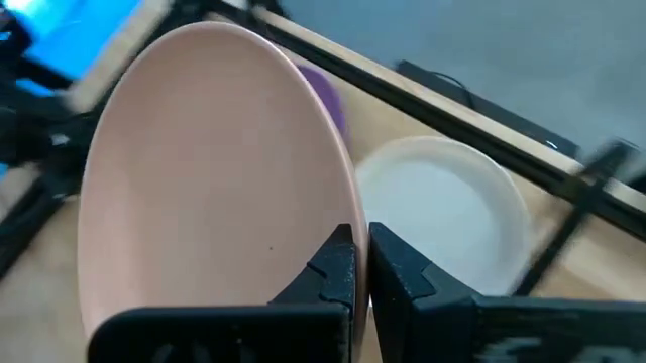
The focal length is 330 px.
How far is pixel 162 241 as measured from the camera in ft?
0.605

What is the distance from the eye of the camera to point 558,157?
35.3 centimetres

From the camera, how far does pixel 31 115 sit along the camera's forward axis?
0.503m

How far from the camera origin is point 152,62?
155 millimetres

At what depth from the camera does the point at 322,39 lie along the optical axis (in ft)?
1.588

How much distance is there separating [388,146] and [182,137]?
0.241 m

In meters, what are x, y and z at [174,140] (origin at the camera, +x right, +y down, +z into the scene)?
(-0.083, -0.022, 0.175)

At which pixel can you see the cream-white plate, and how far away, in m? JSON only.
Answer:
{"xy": [443, 218], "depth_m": 0.336}

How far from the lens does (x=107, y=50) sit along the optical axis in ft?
2.070

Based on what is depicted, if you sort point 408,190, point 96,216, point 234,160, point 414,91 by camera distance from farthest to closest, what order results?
point 414,91 → point 408,190 → point 96,216 → point 234,160

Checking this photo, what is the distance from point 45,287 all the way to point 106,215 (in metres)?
0.499

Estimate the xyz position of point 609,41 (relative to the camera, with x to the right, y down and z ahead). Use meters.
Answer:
(0.996, -0.501, 1.154)

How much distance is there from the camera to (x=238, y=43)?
125mm

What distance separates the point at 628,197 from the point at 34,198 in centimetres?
85.9

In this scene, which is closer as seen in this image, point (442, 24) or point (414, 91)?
point (414, 91)

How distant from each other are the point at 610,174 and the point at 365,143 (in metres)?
0.256

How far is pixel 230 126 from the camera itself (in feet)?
0.495

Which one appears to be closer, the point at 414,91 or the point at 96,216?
the point at 96,216
